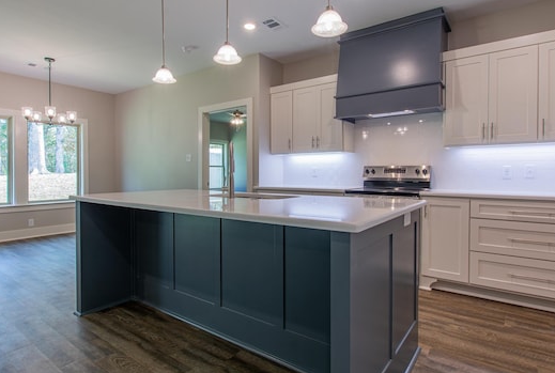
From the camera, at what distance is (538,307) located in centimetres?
285

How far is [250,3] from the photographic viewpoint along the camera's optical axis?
3.09 metres

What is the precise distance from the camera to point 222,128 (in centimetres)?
875

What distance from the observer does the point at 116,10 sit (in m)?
3.16

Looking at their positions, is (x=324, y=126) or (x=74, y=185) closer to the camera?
(x=324, y=126)

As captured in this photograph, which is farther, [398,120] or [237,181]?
[237,181]

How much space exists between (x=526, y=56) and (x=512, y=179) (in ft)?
3.75

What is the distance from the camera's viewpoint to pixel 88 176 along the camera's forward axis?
20.5 ft

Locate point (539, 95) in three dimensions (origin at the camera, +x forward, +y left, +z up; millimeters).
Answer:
(2909, -2259, 789)

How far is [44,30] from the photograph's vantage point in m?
3.55

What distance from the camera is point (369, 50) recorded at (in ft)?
11.9

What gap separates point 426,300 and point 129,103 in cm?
599

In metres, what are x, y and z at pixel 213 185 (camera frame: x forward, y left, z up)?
(8.95, 1.78, 0.04)

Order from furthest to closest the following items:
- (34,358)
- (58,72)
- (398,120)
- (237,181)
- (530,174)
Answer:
(237,181) → (58,72) → (398,120) → (530,174) → (34,358)

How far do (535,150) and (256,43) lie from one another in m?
3.18

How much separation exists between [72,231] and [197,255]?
15.8 ft

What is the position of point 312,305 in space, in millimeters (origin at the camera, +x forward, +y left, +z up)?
(1793, -188, -639)

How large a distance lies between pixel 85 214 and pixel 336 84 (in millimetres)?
3013

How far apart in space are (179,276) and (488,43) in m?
3.60

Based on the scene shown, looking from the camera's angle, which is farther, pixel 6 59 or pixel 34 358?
pixel 6 59

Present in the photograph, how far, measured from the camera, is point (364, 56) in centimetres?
366

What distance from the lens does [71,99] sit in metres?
5.88

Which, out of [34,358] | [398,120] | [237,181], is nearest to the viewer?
[34,358]
